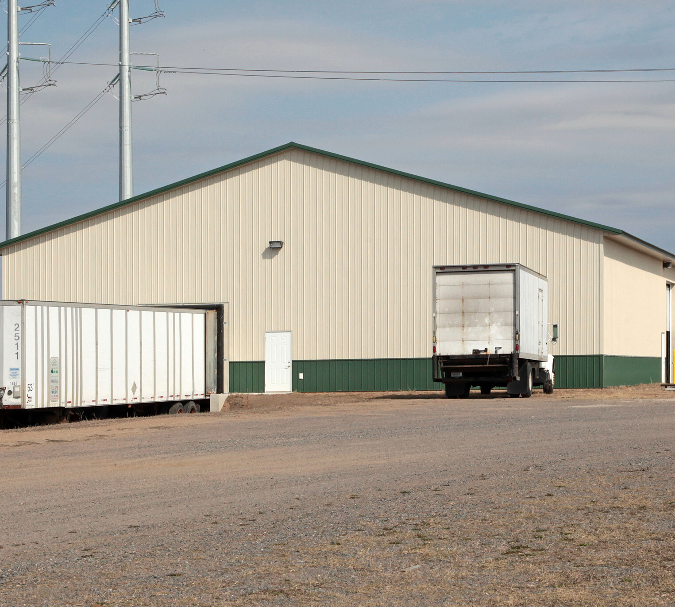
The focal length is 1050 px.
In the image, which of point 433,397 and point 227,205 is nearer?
point 433,397

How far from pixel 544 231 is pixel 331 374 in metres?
9.40

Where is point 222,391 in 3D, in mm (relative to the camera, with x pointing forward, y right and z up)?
(36403, -3960, -3041)

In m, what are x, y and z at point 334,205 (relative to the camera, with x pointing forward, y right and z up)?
(39.49, -0.10, 3.67)

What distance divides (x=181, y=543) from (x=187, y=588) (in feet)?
6.32

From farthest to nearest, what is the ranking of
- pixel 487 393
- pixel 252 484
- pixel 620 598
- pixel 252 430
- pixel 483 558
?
pixel 487 393, pixel 252 430, pixel 252 484, pixel 483 558, pixel 620 598

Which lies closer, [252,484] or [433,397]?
[252,484]

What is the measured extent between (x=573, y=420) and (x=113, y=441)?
9.37 m

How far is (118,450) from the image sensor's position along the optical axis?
731 inches

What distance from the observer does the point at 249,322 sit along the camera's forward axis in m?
40.2

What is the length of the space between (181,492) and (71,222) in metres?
30.8

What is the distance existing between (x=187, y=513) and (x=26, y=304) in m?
15.6

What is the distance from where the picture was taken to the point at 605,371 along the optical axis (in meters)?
36.9

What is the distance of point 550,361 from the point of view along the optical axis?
35622 millimetres

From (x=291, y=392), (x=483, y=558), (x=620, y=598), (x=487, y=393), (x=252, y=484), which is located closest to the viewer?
(x=620, y=598)

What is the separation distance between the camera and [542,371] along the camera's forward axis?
1352 inches

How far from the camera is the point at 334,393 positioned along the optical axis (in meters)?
38.9

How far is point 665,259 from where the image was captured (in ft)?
150

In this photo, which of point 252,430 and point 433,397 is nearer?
point 252,430

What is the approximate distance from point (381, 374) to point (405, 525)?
28622 millimetres

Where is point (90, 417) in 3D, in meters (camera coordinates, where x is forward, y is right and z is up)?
(29.12, -6.78, -3.14)

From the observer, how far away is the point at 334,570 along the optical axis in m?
8.11

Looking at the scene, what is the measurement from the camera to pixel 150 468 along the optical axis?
15787 mm
